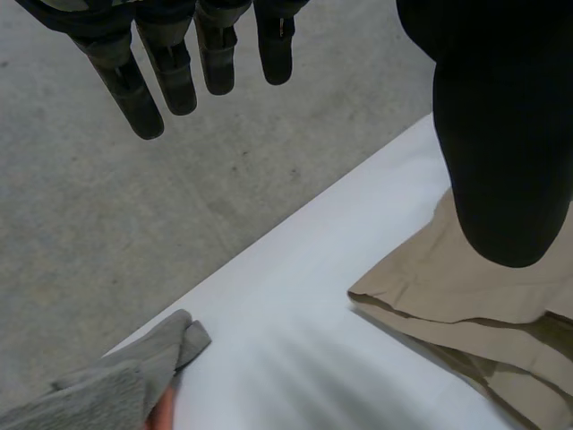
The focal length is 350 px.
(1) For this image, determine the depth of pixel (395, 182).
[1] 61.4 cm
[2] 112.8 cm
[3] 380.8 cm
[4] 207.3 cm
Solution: 1
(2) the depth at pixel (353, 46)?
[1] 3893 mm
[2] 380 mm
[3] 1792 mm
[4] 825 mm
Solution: 4
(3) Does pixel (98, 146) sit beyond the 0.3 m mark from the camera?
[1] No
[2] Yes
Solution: 2
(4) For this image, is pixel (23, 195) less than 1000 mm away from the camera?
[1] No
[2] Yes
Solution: 2
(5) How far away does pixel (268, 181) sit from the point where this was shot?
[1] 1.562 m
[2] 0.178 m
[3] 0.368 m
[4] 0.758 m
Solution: 4
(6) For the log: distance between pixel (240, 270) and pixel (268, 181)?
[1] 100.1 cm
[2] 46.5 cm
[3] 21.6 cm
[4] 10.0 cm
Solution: 3
